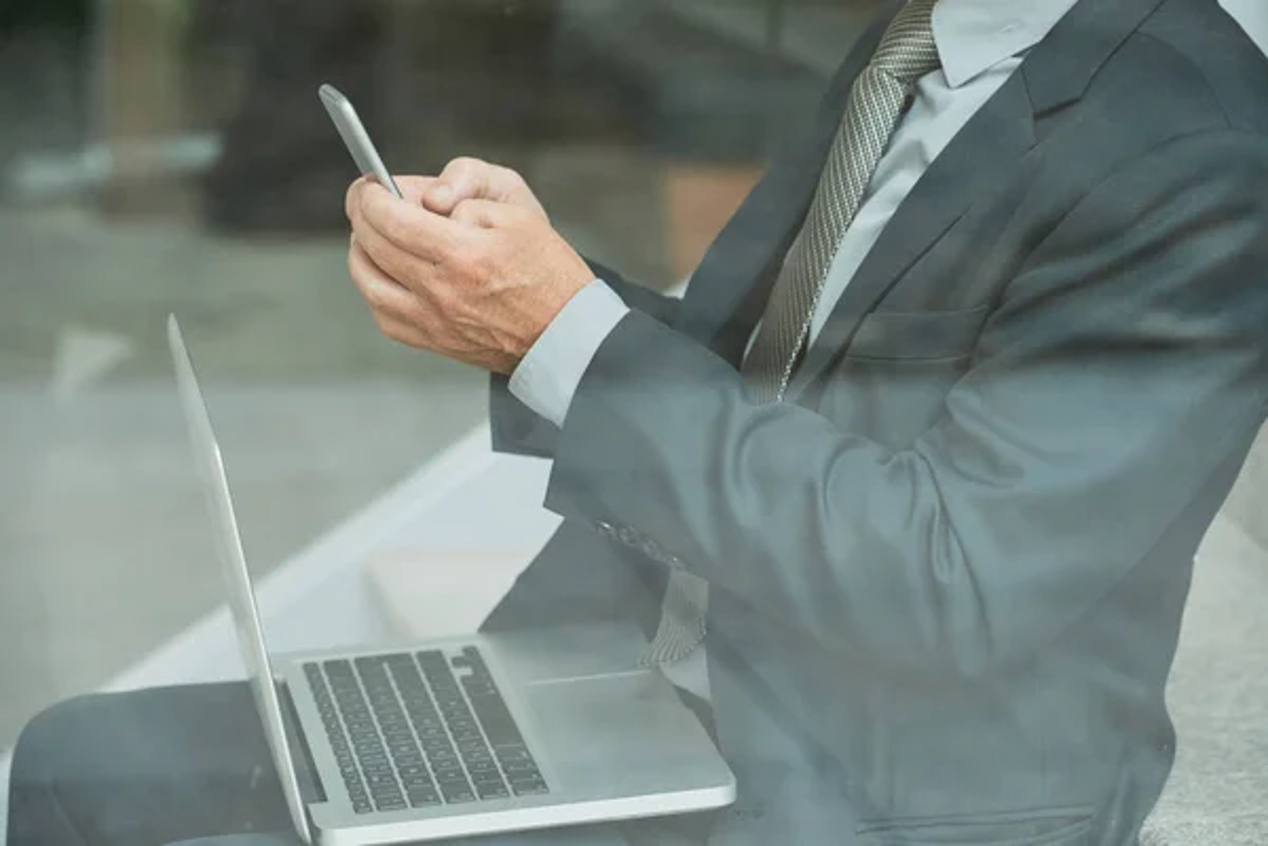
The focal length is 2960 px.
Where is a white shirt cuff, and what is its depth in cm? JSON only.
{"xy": [567, 352], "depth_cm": 150.9}
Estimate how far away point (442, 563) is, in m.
1.975
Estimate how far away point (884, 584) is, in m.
1.480
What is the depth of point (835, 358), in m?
1.552
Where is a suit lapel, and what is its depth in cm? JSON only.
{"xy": [928, 216], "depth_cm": 152.8}
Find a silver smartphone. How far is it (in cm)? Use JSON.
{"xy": [356, 138], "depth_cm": 154.9}
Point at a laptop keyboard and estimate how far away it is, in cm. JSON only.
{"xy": [421, 730], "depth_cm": 167.1}
